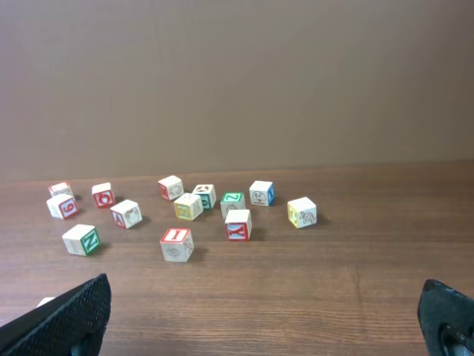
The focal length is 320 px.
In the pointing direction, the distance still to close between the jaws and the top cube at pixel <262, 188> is 38 centimetres.
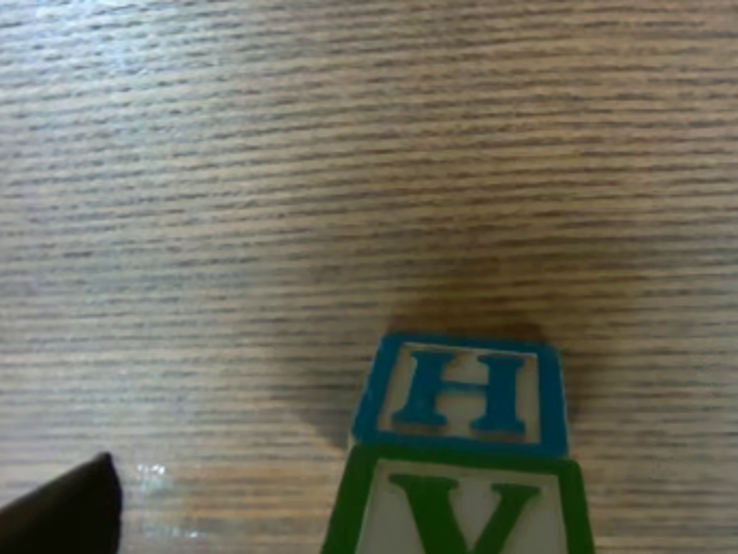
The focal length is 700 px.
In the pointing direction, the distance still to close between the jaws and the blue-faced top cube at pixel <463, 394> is 1 centimetre.
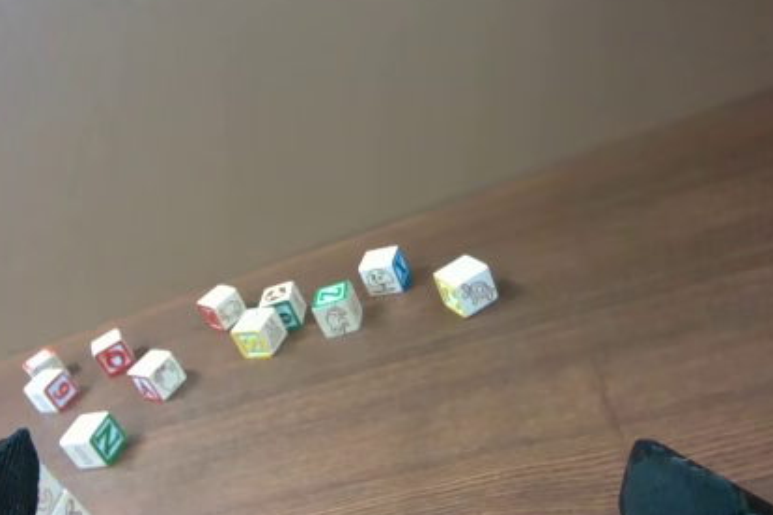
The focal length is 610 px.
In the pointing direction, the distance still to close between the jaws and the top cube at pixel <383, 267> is 37 centimetres.
